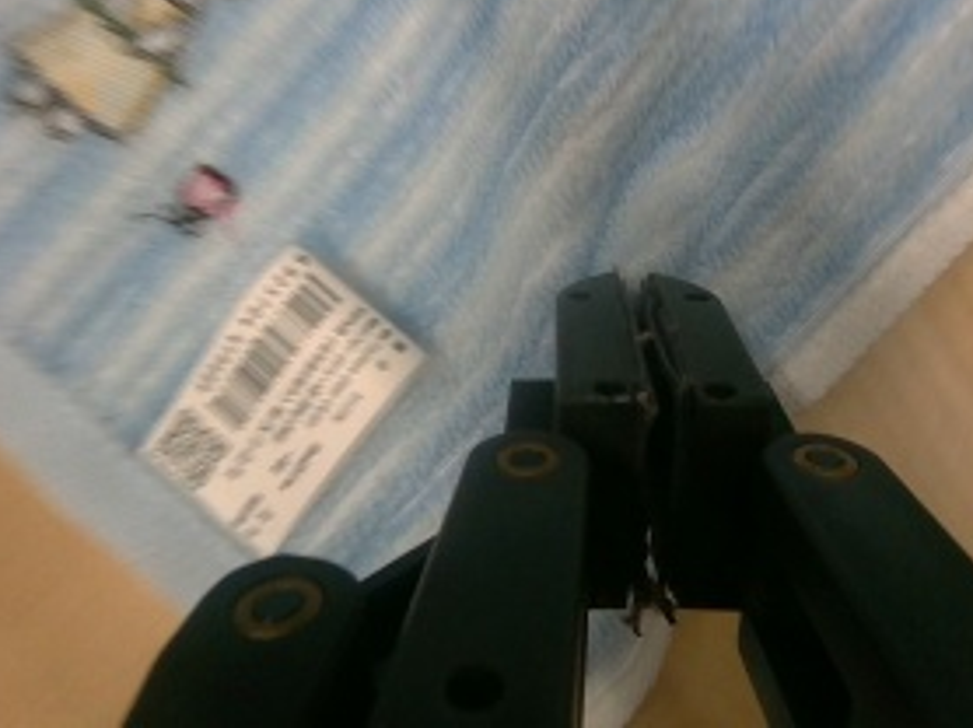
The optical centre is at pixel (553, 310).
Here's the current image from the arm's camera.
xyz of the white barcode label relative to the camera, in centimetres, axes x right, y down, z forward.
-3.9, 1.2, 10.8

